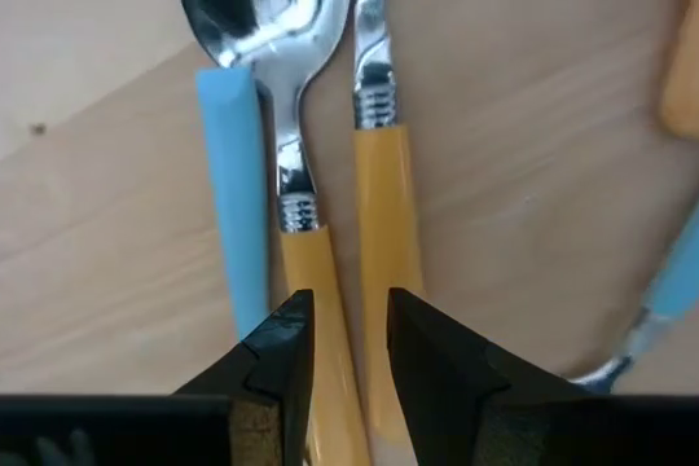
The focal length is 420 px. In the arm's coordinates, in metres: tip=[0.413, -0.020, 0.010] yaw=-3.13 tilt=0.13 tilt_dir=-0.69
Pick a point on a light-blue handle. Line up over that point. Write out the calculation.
Light-blue handle: at (228, 96)
Where the gripper would land: (344, 295)
Gap right in the image ≈ -0.030 m
Gap up in the image ≈ 0.053 m
Image right, in the arm's axes = (cos(yaw), sin(yaw)) = (cos(-3.13), sin(-3.13)) = (-1.000, -0.012)
Image up, in the arm's axes = (-sin(yaw), cos(yaw)) = (0.012, -1.000)
Move = gap right × image right + gap up × image up = -0.030 × (-1.000, -0.012) + 0.053 × (0.012, -1.000) = (0.031, -0.053) m
Target = tip + move = (0.413, -0.020) + (0.031, -0.053) = (0.444, -0.073) m
Length of the move = √(0.031² + (-0.053)²) = 0.061 m
Already lined up (within 0.02 m)? 0.061 ≥ 0.02, so no
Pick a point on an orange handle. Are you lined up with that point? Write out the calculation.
Orange handle: at (388, 237)
Where the gripper would land: (344, 295)
Gap right in the image ≈ 0.011 m
Gap up in the image ≈ 0.018 m
Image right, in the arm's axes = (cos(yaw), sin(yaw)) = (cos(-3.13), sin(-3.13)) = (-1.000, -0.012)
Image up, in the arm's axes = (-sin(yaw), cos(yaw)) = (0.012, -1.000)
Move = gap right × image right + gap up × image up = 0.011 × (-1.000, -0.012) + 0.018 × (0.012, -1.000) = (-0.011, -0.018) m
Target = tip + move = (0.413, -0.020) + (-0.011, -0.018) = (0.402, -0.038) m
Length of the move = √((-0.011)² + (-0.018)²) = 0.021 m
Lined up (within 0.02 m)? 0.021 ≥ 0.02, so no
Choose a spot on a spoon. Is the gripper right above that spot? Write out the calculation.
Spoon: at (273, 36)
Where the gripper would land: (344, 295)
Gap right in the image ≈ -0.019 m
Gap up in the image ≈ 0.067 m
Image right, in the arm's axes = (cos(yaw), sin(yaw)) = (cos(-3.13), sin(-3.13)) = (-1.000, -0.012)
Image up, in the arm's axes = (-sin(yaw), cos(yaw)) = (0.012, -1.000)
Move = gap right × image right + gap up × image up = -0.019 × (-1.000, -0.012) + 0.067 × (0.012, -1.000) = (0.020, -0.067) m
Target = tip + move = (0.413, -0.020) + (0.020, -0.067) = (0.433, -0.087) m
Length of the move = √(0.020² + (-0.067)²) = 0.070 m
Lined up (within 0.02 m)? 0.070 ≥ 0.02, so no
